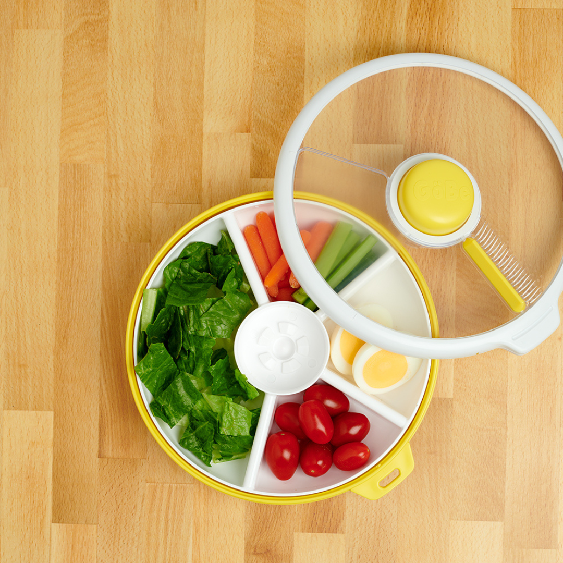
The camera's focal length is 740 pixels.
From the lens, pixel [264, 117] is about 59.3 centimetres away.
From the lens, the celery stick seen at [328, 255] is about 48.5 centimetres away.
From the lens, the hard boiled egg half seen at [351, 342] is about 54.8 centimetres away.
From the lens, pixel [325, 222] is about 49.0 centimetres away.
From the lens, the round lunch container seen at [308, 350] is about 55.9 centimetres away.
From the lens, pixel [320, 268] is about 47.7 centimetres away.
